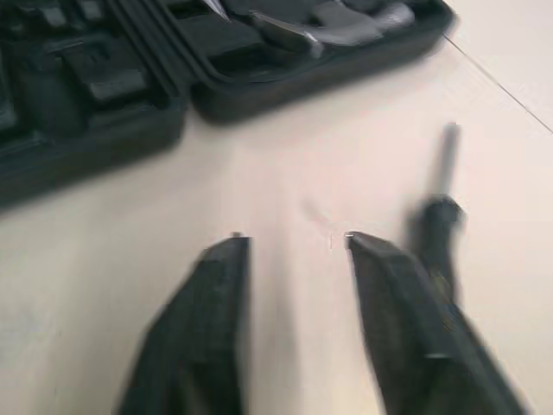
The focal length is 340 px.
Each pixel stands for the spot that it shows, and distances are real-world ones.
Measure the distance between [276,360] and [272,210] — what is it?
6.5cm

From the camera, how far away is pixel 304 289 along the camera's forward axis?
0.14 metres

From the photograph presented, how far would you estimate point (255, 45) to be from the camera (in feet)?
0.60

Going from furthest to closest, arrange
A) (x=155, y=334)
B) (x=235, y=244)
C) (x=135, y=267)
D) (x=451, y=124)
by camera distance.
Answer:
(x=451, y=124), (x=135, y=267), (x=235, y=244), (x=155, y=334)

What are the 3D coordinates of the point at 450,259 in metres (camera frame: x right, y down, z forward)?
(0.077, 0.023, 0.150)

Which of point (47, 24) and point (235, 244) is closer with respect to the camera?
point (235, 244)

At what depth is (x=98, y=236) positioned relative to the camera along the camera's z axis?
5.60 inches

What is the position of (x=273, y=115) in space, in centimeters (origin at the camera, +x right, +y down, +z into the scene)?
(-0.2, -5.1, 19.0)

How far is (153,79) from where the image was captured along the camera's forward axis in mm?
161

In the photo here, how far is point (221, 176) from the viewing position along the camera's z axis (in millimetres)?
166

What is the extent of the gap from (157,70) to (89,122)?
0.04m

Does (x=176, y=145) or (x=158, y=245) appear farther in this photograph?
(x=176, y=145)

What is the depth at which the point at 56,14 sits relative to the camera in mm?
177

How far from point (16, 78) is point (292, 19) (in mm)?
145

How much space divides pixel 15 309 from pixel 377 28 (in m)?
0.23

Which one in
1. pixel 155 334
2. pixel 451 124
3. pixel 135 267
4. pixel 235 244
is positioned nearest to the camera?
pixel 155 334

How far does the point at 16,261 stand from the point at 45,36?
11.9cm

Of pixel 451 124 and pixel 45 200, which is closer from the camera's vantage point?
pixel 45 200

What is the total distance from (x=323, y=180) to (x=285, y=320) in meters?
0.07

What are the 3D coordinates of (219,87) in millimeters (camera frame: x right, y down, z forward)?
(-27, -55, 157)

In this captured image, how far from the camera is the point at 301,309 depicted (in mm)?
140

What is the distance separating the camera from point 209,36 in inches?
6.96

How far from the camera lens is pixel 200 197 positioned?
159 millimetres
